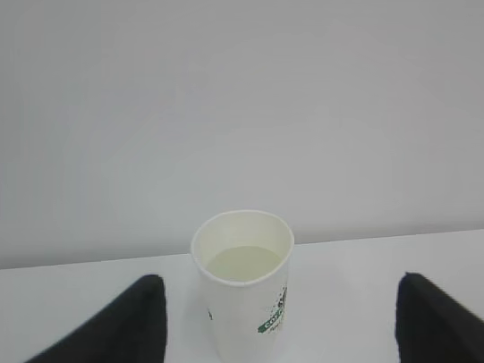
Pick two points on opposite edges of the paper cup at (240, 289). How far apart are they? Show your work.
Physical span ≈ 6.8 cm
Edges: (200, 284), (286, 295)
Apparent span = √((286 − 200)² + (295 − 284)²) = 87 px
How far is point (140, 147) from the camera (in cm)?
45.0
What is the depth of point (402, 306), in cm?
11.3
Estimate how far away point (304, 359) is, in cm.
38.4
